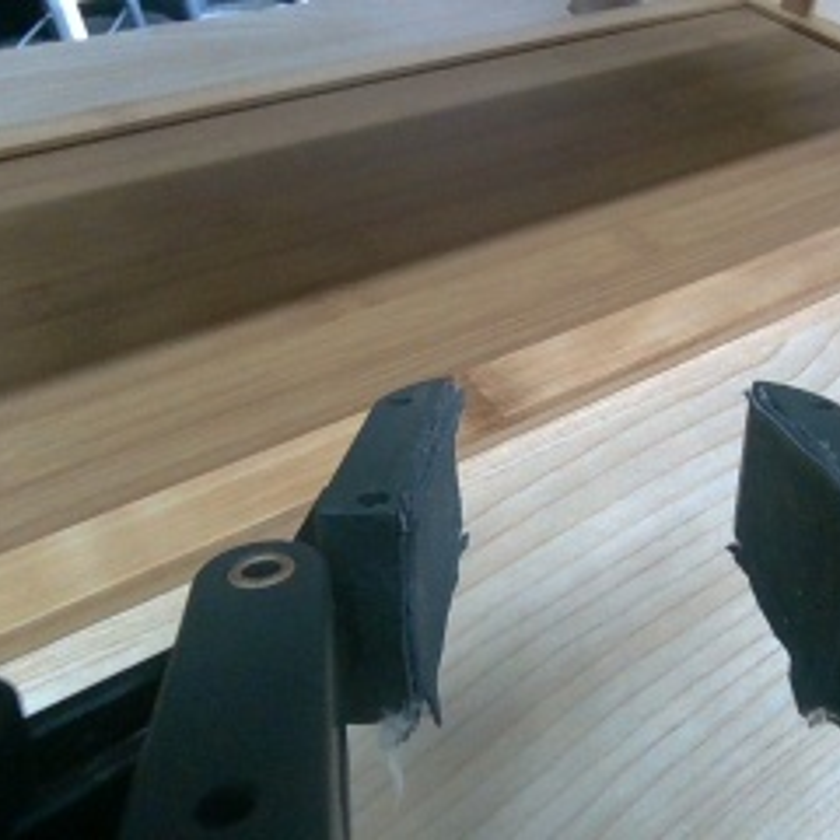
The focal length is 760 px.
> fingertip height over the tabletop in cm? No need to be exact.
7 cm
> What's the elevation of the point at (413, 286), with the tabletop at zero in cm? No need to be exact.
0 cm
